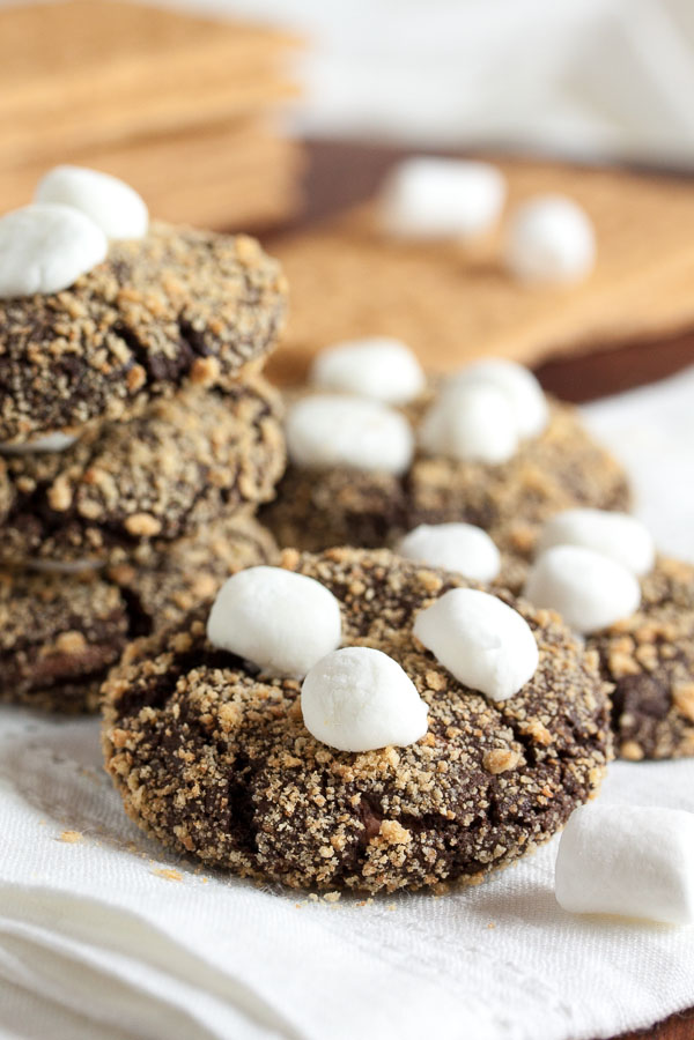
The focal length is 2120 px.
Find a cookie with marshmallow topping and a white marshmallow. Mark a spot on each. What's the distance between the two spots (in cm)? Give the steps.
Cookie with marshmallow topping: pixel (356, 738), depth ~ 24.7 cm
White marshmallow: pixel (275, 619), depth ~ 26.1 cm
Gap in the image plane ~ 1.6 cm
Depth gap = 26.1 - 24.7 = 1.4 cm
Straight-line distance = sqrt(gap in the image plane**2 + depth gap**2) = sqrt(1.6**2 + 1.4**2) = 2.1 cm
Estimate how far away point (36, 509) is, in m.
0.284
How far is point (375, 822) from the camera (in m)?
0.247
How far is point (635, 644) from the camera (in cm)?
28.9
